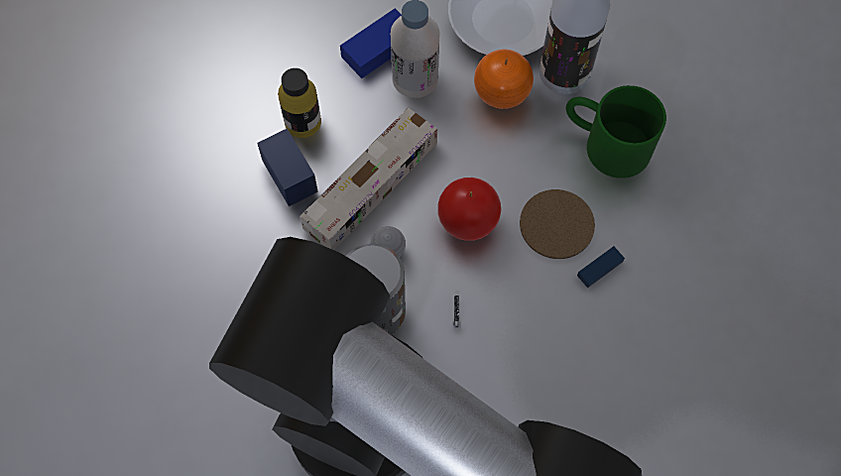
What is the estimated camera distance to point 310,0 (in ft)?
4.373

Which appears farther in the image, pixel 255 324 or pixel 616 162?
pixel 616 162

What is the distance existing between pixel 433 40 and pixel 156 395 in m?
0.500

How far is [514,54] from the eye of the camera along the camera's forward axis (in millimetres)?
1231

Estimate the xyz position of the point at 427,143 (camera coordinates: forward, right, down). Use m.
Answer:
(1.223, 0.009, -0.111)

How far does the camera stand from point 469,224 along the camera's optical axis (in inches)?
45.28

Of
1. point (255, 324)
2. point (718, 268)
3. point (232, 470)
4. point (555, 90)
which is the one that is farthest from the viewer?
point (555, 90)

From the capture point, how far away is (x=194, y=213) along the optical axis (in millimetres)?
1214

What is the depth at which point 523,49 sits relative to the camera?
1287 mm

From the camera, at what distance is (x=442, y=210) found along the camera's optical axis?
45.77 inches

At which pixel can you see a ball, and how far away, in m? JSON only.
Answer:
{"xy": [390, 239], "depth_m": 1.159}

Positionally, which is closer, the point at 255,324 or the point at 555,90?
the point at 255,324

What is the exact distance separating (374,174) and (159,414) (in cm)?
35.5

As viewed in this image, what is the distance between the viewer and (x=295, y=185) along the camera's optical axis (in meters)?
1.182

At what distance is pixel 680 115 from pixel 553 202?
20.0cm

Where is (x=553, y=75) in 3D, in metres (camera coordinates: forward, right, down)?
(1.252, 0.160, -0.194)

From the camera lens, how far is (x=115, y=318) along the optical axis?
1.163 metres

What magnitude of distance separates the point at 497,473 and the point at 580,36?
1.822 ft

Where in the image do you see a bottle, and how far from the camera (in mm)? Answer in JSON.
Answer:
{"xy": [299, 103], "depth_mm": 1188}
